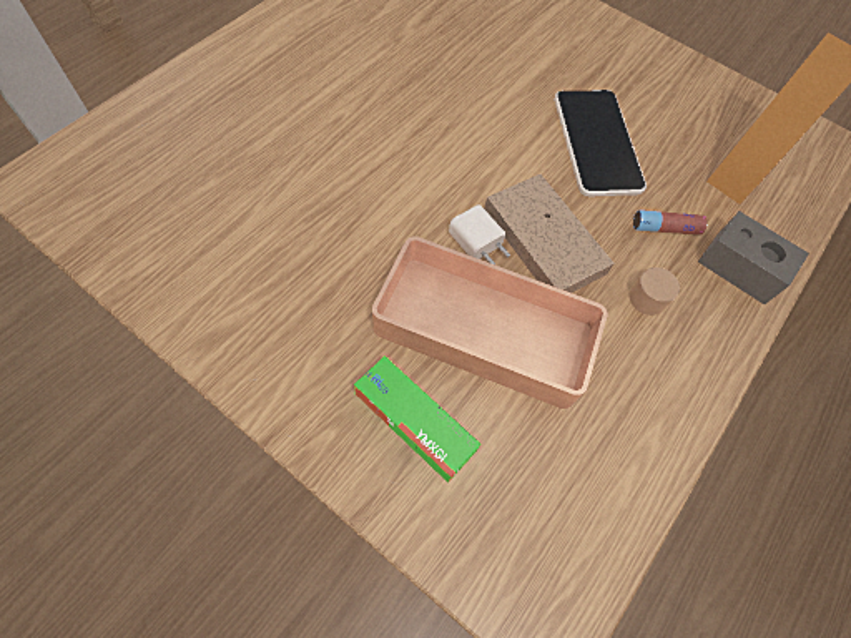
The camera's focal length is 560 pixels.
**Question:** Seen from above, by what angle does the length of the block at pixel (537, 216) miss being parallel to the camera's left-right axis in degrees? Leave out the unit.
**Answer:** 60

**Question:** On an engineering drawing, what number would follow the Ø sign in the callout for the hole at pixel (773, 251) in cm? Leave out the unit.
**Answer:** 2.4

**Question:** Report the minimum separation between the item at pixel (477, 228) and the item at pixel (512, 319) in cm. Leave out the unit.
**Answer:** 1.5

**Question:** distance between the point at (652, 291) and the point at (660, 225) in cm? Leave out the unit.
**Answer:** 9.4

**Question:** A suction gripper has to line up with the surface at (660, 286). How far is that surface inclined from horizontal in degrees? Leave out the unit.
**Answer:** 0

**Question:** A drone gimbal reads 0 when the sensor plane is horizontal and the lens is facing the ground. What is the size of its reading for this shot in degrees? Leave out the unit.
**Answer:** 27

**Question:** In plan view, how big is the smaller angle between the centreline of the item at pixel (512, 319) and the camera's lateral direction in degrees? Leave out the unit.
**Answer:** 22

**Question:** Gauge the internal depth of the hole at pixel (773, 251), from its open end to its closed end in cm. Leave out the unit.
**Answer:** 1.0

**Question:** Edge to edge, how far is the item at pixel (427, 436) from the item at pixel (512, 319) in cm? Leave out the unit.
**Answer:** 2.5

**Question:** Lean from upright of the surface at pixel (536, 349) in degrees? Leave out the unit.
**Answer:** 90

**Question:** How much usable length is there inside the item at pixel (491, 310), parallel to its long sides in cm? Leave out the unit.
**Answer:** 18.8

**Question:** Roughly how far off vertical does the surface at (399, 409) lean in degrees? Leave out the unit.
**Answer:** 90

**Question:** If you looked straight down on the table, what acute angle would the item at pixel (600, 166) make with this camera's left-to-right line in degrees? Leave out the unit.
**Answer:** 84

